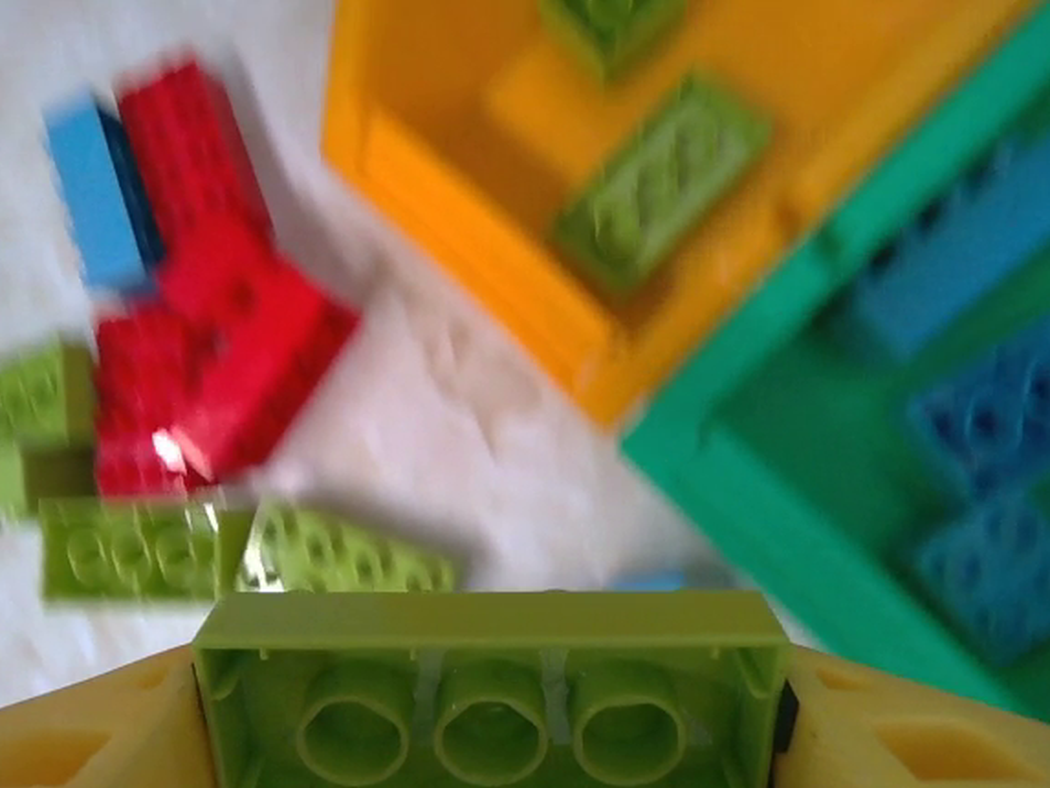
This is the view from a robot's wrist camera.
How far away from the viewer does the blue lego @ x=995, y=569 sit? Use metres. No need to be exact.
0.18 m.
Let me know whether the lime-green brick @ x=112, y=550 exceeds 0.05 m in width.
No.
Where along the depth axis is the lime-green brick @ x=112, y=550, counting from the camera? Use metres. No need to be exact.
0.23 m.
